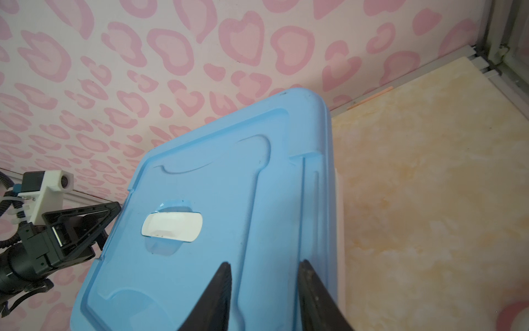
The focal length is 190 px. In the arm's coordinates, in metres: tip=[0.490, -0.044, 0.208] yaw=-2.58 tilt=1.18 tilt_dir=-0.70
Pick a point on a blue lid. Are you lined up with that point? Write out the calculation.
Blue lid: pixel (247, 171)
Where the gripper would land if it went straight down: (272, 274)
Error right in the image ≈ -0.019 m
Error up in the image ≈ 0.069 m
Image right, in the arm's axes = (cos(yaw), sin(yaw)) = (cos(-2.58), sin(-2.58)) = (-0.846, -0.533)
Image up, in the arm's axes = (-sin(yaw), cos(yaw)) = (0.533, -0.846)
Move = error right × image right + error up × image up = -0.019 × (-0.846, -0.533) + 0.069 × (0.533, -0.846) = (0.053, -0.048) m
Target = tip + move = (0.490, -0.044) + (0.053, -0.048) = (0.543, -0.092) m
Length of the move = √(0.053² + (-0.048)²) = 0.072 m
Lined up (within 0.02 m)? 0.072 ≥ 0.02, so no
